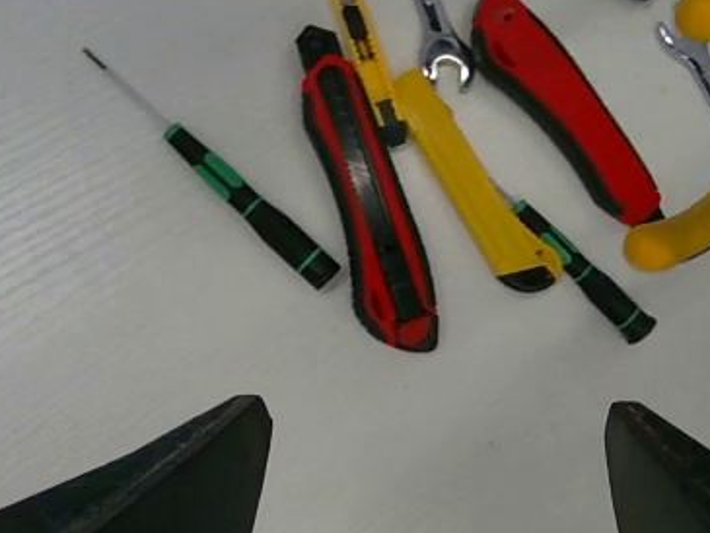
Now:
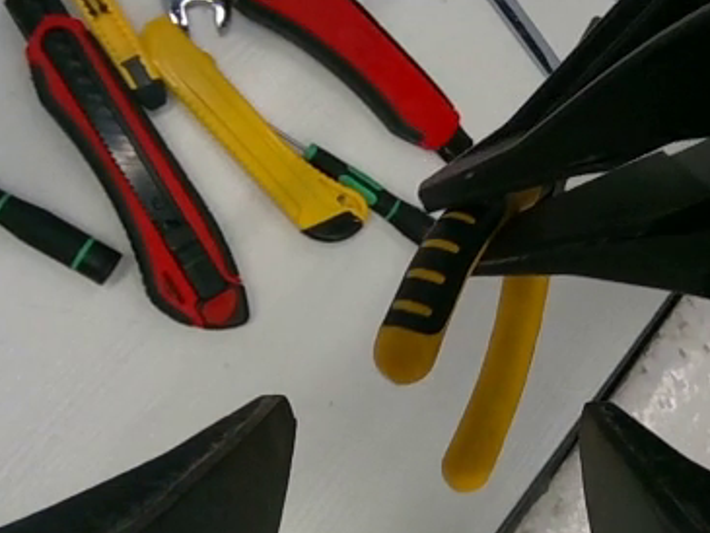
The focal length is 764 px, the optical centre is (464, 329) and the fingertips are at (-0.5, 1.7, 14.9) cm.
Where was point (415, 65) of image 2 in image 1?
[629, 144]
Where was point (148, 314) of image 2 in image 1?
[350, 324]
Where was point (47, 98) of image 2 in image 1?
[310, 123]
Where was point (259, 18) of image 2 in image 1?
[499, 82]
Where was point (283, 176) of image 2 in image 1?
[492, 224]
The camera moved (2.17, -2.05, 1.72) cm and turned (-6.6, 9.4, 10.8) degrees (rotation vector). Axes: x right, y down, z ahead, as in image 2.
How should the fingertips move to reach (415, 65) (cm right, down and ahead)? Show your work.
Match in image 1: (629, 144)
Lens distortion: small
Corrected for the turn = (629, 144) rotated by (6.6, -9.4, -10.8) degrees = (459, 36)
Disparity in x = 459 - 415 = 44 px
Pixels from centre = 459 - 464 = -5 px
Depth = (focal length * move right - pixels from centre * move ahead) / disparity = (764 * 2.17 - (-5) * 1.72) / 44 = (1657.88 - (-8.6)) / 44 = 1666.48 / 44 = 37.9 cm
Right of the camera = (x - centre x) * depth / focal length = (415 - 464) * 37.9 / 764 = -2.4 cm
Down from the camera = (y - centre y) * depth / focal length = (65 - 329) * 37.9 / 764 = -13.1 cm
Offset = (right, down, depth) - fingertips = (-2.4, -13.1, 37.9) - (-0.5, 1.7, 14.9) = (-1.9, -14.8, 23.0) cm
Between the fingers? no
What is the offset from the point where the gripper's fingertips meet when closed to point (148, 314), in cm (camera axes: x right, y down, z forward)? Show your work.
Match in image 1: (350, 324)
Lens distortion: small
Corrected for the turn = (350, 324) rotated by (6.6, -9.4, -10.8) degrees = (210, 269)
Disparity in x = 210 - 148 = 62 px
Pixels from centre = 210 - 464 = -254 px
Depth = (focal length * move right - pixels from centre * move ahead) / disparity = (764 * 2.17 - (-254) * 1.72) / 62 = (1657.88 - (-436.88)) / 62 = 2094.76 / 62 = 33.8 cm
Right of the camera = (x - centre x) * depth / focal length = (148 - 464) * 33.8 / 764 = -14.0 cm
Down from the camera = (y - centre y) * depth / focal length = (314 - 329) * 33.8 / 764 = -0.7 cm
Offset = (right, down, depth) - fingertips = (-14.0, -0.7, 33.8) - (-0.5, 1.7, 14.9) = (-13.5, -2.4, 18.9) cm
Between the fingers? no
